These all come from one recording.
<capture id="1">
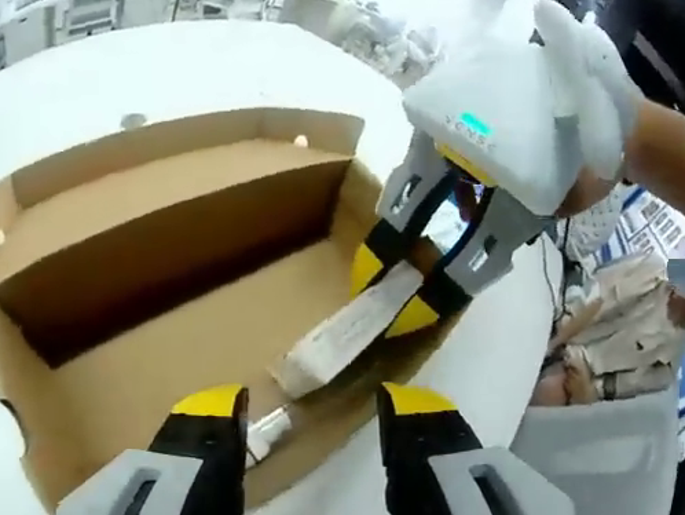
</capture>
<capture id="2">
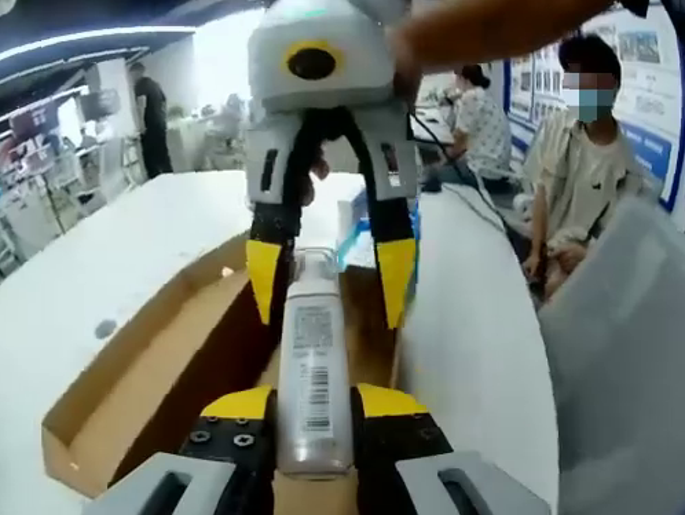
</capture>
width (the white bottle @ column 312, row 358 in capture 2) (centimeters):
2.6
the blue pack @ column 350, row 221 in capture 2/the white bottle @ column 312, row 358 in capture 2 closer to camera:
white bottle
